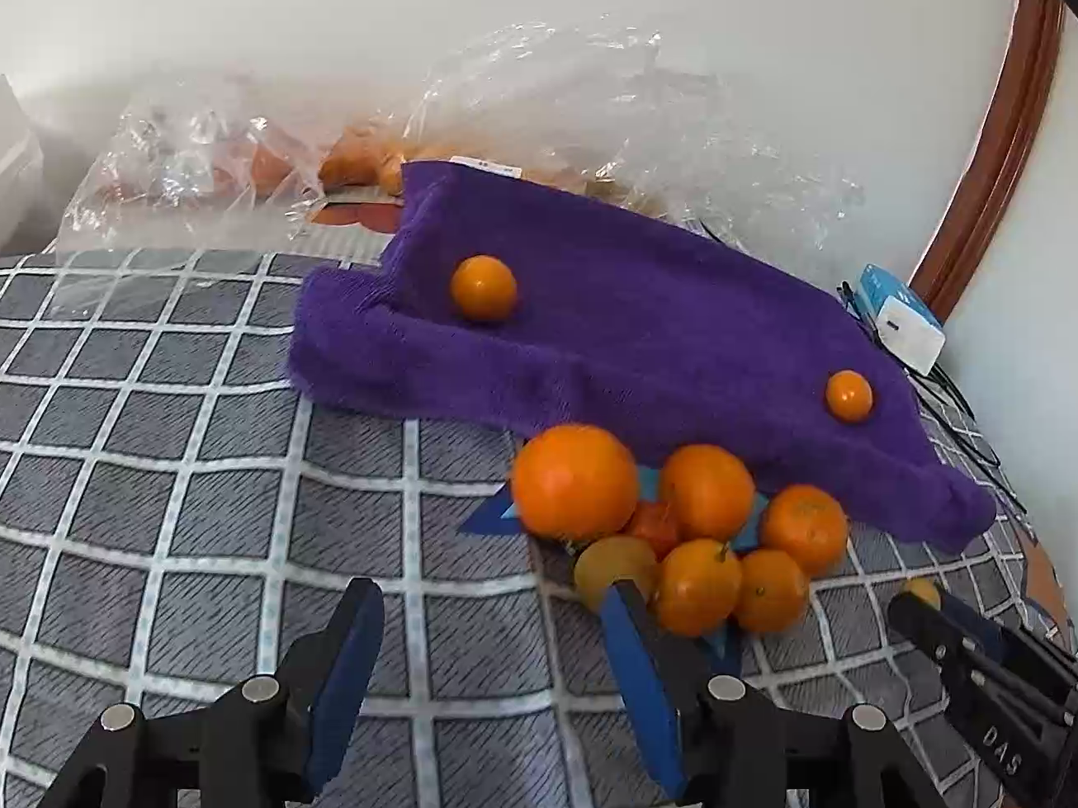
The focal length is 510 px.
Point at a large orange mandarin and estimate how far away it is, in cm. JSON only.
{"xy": [572, 478], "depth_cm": 15.3}
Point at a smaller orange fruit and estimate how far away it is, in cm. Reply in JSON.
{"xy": [484, 288], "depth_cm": 22.5}
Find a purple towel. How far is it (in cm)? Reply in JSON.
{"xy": [650, 333], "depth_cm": 27.4}
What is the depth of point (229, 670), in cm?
11.9
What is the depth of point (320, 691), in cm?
7.4
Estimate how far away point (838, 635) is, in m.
0.171
